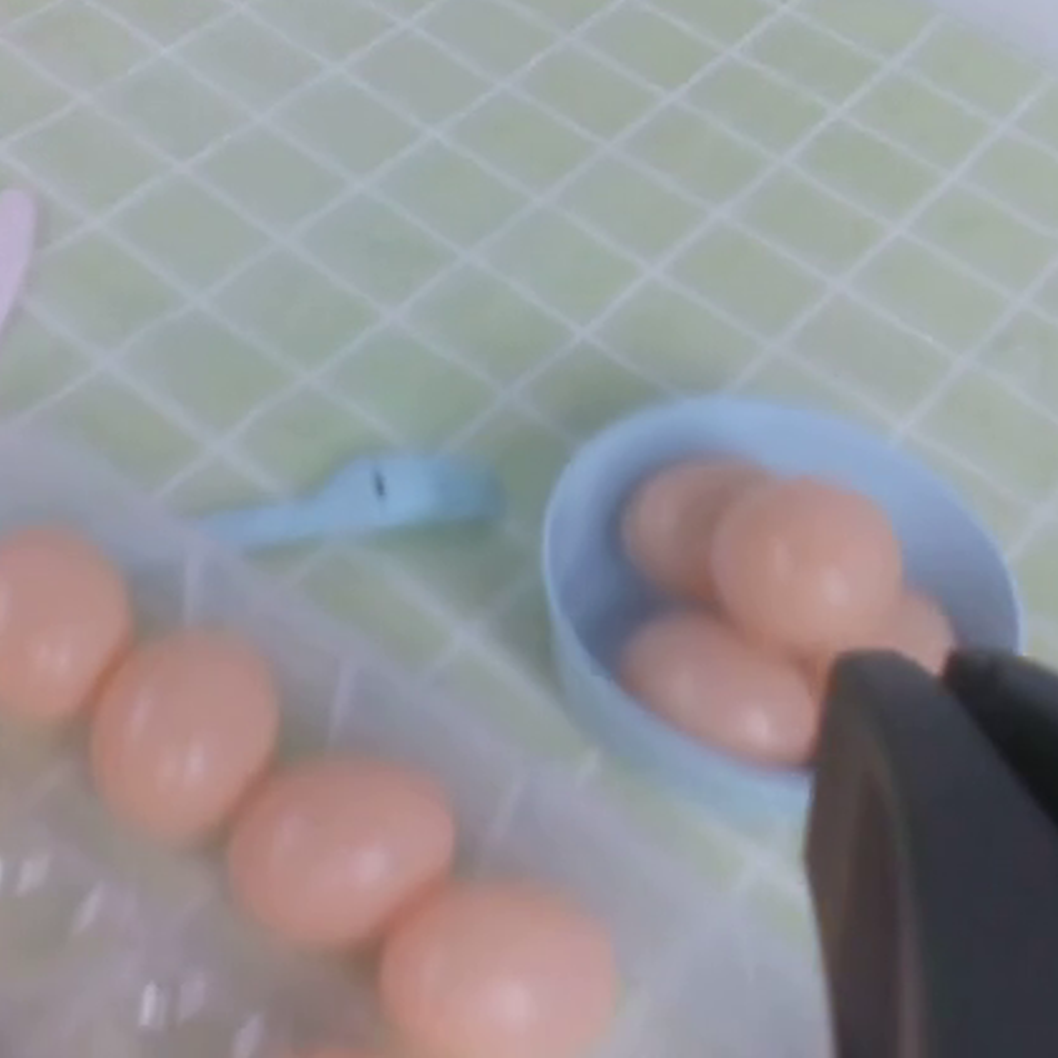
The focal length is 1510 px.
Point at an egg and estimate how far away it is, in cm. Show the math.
Location: (345, 838)
Edge pixels: (255, 917), (420, 774)
Span in pixels = √((420 - 255)² + (917 - 774)²) = 218 px
True span ≈ 5.2 cm
Depth = focal length · true span / span in pixels = 1510 · 5.2 / 218 = 36.0 cm
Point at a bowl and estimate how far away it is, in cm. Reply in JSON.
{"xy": [601, 599], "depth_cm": 40.7}
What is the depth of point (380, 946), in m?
0.339
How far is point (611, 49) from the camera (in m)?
0.589
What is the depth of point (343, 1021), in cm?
33.6
